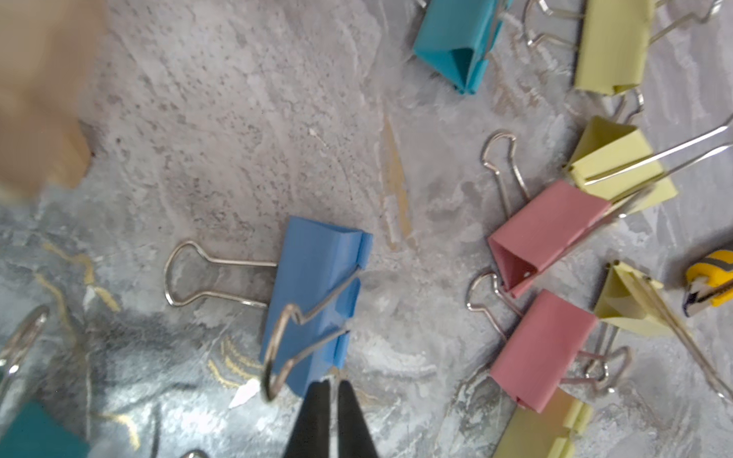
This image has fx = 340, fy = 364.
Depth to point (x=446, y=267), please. 6.3in.
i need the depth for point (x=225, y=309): 4.6in.
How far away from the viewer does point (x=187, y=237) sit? 4.2in.
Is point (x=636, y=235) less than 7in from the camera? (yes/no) No.
